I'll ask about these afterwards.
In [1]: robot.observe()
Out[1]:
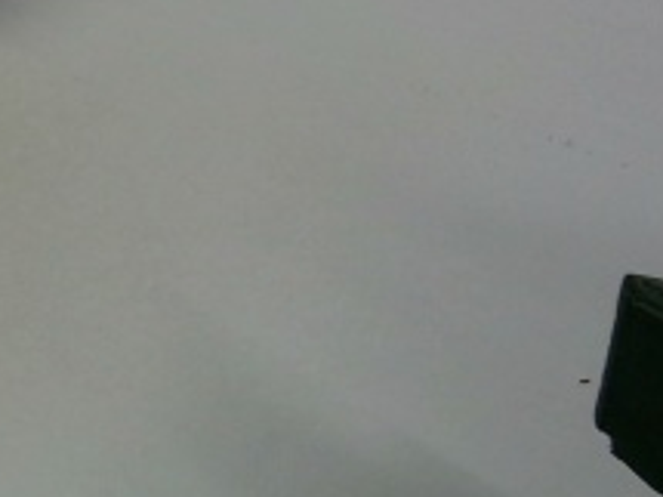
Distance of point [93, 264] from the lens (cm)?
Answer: 18.3
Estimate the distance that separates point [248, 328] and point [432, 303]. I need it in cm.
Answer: 4.5
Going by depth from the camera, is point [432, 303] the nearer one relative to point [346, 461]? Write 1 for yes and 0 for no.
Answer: 0
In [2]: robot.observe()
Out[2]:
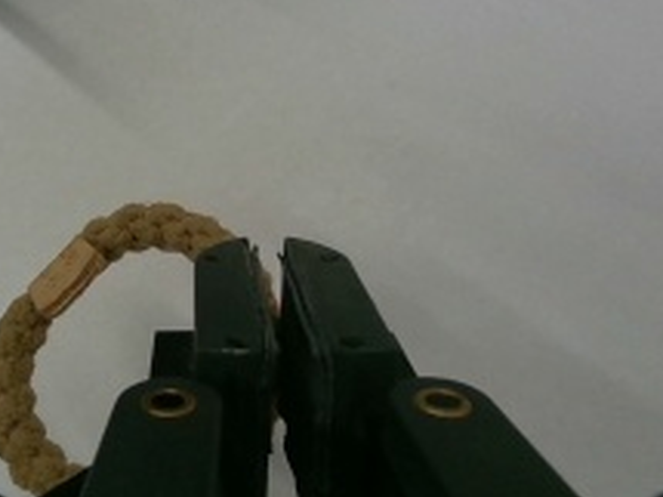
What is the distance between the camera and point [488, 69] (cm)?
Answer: 19.9
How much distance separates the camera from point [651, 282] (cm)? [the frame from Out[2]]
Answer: 15.8
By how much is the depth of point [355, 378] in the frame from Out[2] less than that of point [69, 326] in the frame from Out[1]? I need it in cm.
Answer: 9.3
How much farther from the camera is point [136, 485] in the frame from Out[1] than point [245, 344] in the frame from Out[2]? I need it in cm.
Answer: 6.2
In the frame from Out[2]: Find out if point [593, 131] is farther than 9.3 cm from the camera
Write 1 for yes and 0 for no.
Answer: 1
